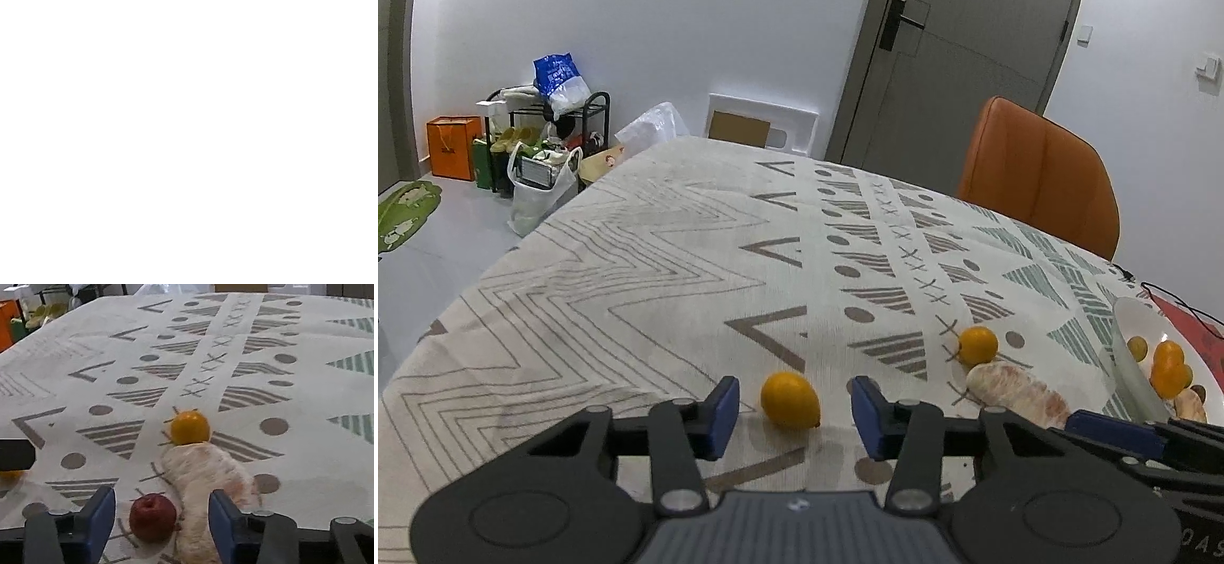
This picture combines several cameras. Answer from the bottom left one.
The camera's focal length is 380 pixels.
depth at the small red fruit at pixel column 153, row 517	18.4 centimeters
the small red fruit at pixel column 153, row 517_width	2.4 centimeters
